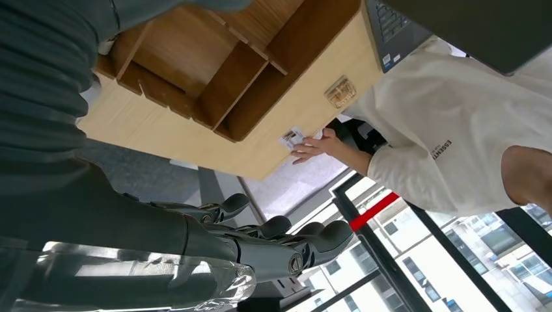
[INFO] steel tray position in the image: not in view
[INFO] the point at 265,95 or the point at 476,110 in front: the point at 265,95
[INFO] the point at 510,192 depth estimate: 697 millimeters
